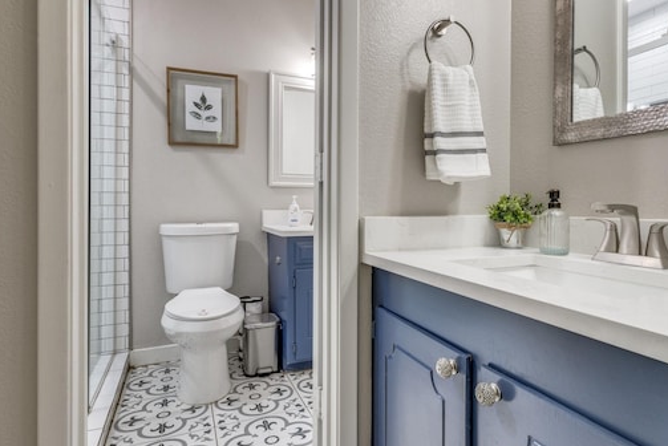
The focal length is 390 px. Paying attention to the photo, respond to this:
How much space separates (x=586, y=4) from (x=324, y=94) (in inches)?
33.6

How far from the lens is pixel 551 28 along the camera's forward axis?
3.93 ft

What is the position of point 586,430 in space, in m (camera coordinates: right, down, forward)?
(0.36, 0.29, 0.53)

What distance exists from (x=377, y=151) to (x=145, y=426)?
1566 millimetres

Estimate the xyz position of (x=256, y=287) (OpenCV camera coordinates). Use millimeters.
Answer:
(-488, 413, 2594)

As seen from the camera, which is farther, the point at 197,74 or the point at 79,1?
the point at 197,74

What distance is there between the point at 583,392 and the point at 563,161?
854 millimetres

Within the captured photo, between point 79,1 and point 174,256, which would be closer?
point 79,1

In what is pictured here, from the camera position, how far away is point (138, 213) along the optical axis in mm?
2364

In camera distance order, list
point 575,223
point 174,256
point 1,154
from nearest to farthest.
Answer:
point 1,154, point 575,223, point 174,256

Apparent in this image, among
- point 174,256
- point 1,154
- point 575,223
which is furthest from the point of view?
point 174,256

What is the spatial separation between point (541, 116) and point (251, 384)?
1892mm

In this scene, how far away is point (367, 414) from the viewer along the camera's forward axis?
1183 millimetres

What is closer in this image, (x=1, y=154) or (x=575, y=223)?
(x=1, y=154)

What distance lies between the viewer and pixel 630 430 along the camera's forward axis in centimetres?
49

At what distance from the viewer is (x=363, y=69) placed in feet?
3.73

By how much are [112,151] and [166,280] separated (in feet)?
2.54

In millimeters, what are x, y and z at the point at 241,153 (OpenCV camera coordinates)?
(-582, -447, 2527)

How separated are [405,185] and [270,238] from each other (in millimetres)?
1475

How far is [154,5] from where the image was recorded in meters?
2.34

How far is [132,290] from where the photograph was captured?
239cm

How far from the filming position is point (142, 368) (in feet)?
7.82

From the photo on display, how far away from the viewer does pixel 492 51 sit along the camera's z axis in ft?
4.23
